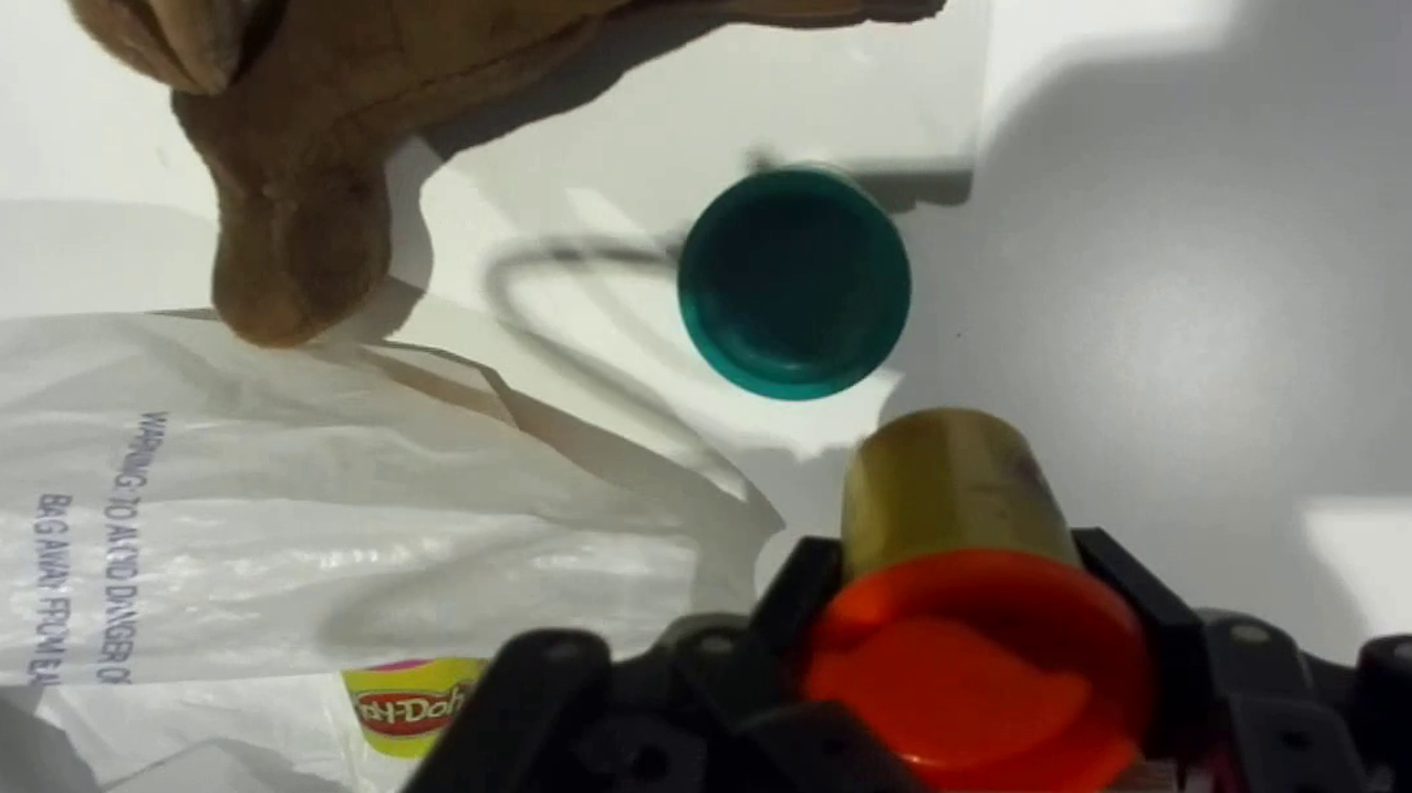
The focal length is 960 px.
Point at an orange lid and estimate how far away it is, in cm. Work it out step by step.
Location: (975, 646)
Opposite edges: (808, 666), (1150, 675)
Apparent size = sqrt((1150 - 808)**2 + (675 - 666)**2) = 342 px
Real size ~ 4.9 cm
Distance = focal length * real size / apparent size = 960 * 4.9 / 342 = 13.8 cm
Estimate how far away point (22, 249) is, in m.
0.284
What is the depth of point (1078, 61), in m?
0.229
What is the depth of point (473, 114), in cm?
25.1
